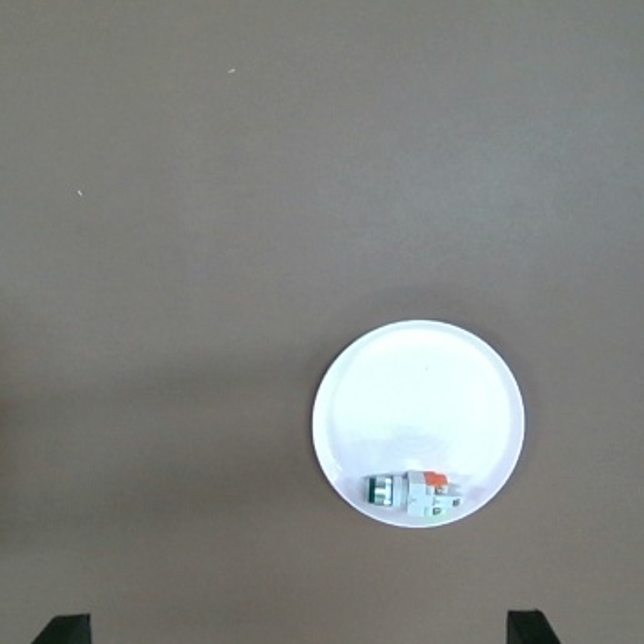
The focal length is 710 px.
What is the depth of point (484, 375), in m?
0.620
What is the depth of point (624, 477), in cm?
63.6
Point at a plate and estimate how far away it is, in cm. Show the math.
Position in the image: (417, 395)
Edges: (313, 423), (524, 423)
Apparent size = 524 - 313 = 211 px
True size ≈ 18.5 cm
Depth = focal length · true size / apparent size = 710 · 18.5 / 211 = 62.3 cm
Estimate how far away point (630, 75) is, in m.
0.586
